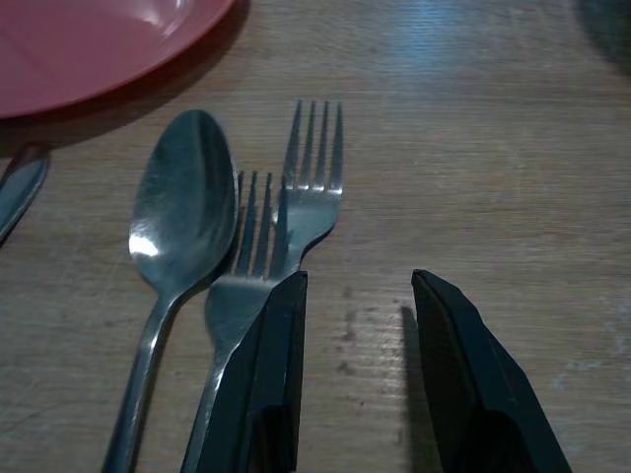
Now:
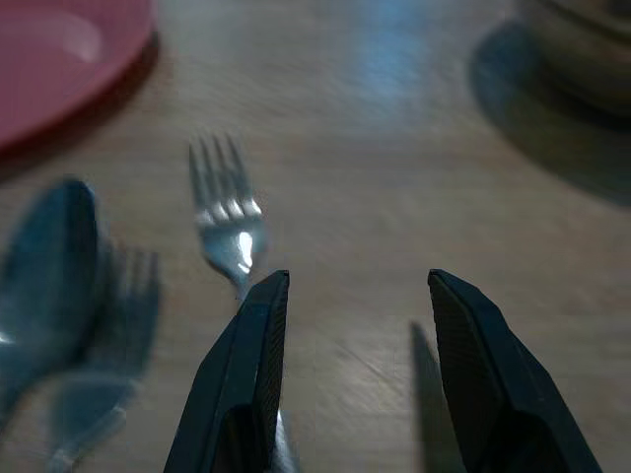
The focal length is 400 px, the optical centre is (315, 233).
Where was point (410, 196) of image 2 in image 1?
[523, 131]
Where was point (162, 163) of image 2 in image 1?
[272, 102]
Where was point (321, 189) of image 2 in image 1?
[432, 125]
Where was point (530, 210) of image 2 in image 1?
out of view
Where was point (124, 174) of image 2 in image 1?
[238, 113]
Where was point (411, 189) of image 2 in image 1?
[523, 124]
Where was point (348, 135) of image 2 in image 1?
[453, 73]
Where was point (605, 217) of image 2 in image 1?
out of view
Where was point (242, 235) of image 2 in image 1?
moved
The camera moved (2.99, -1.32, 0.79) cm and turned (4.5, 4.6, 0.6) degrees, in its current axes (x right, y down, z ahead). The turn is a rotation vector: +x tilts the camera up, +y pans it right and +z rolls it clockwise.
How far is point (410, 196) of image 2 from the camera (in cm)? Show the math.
Match in image 1: (523, 131)
Lens distortion: small
With the camera's turn undone = (523, 131) rotated by (-4.5, -4.6, -0.6) degrees = (480, 165)
Shift in x = 480 - 410 = 70 px
Pixels from centre = 480 - 315 = 165 px
Depth = (focal length * move right - pixels from centre * move ahead) / shift = (400 * 2.99 - 165 * 0.79) / 70 = (1196 - 130.35) / 70 = 1065.65 / 70 = 15.2 cm
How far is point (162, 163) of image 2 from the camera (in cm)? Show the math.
Match in image 1: (272, 102)
Lens distortion: small
With the camera's turn undone = (272, 102) rotated by (-4.5, -4.6, -0.6) degrees = (239, 135)
Shift in x = 239 - 162 = 77 px
Pixels from centre = 239 - 315 = -76 px
Depth = (focal length * move right - pixels from centre * move ahead) / shift = (400 * 2.99 - (-76) * 0.79) / 77 = (1196 - (-60.04)) / 77 = 1256.04 / 77 = 16.3 cm
